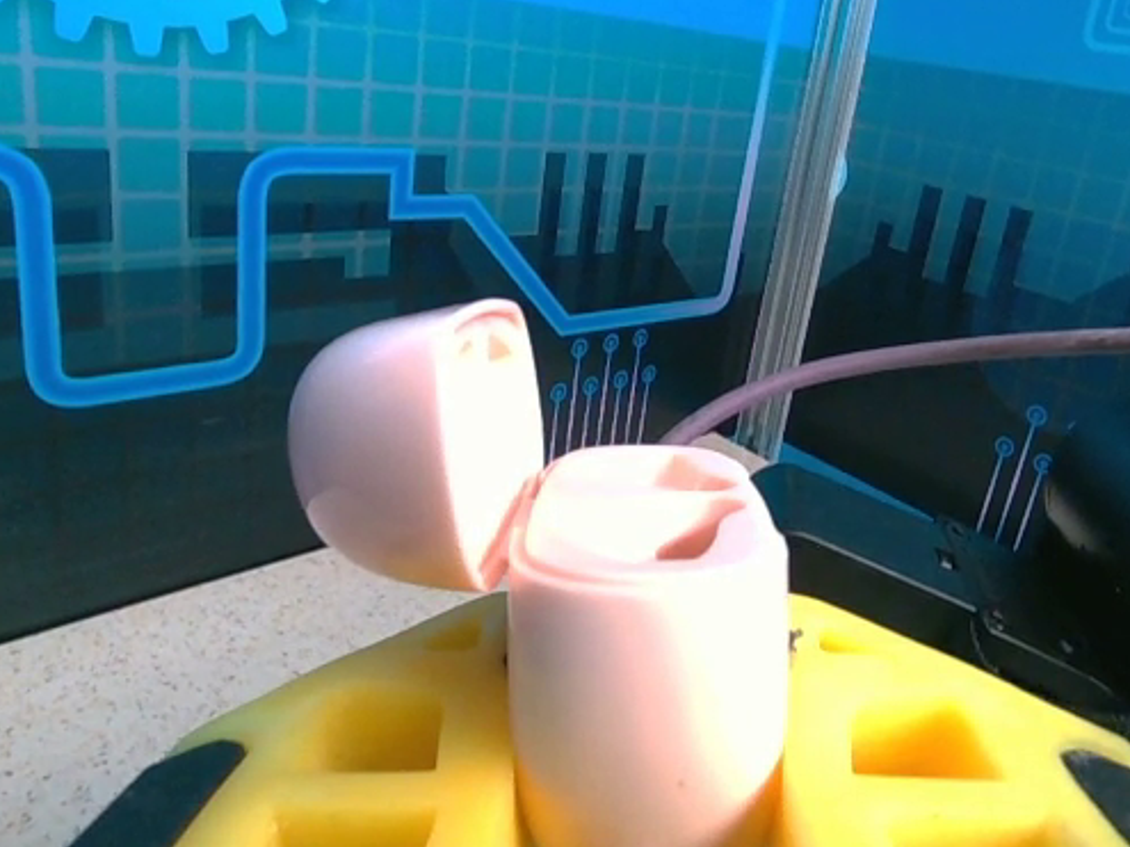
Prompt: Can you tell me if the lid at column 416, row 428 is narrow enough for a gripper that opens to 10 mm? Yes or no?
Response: no

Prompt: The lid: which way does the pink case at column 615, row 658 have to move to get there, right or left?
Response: left

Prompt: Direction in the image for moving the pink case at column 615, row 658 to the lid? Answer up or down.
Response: up

